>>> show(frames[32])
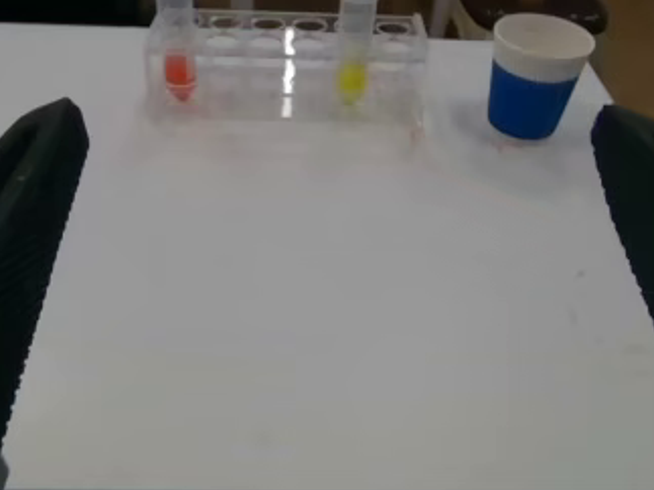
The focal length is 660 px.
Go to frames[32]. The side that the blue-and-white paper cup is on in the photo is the right.
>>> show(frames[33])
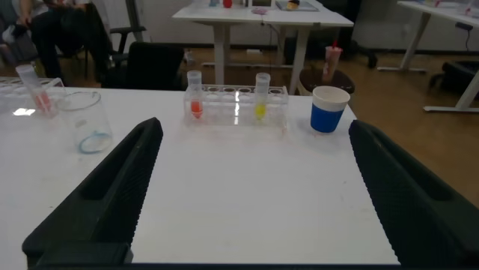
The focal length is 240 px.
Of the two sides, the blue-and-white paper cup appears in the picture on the right.
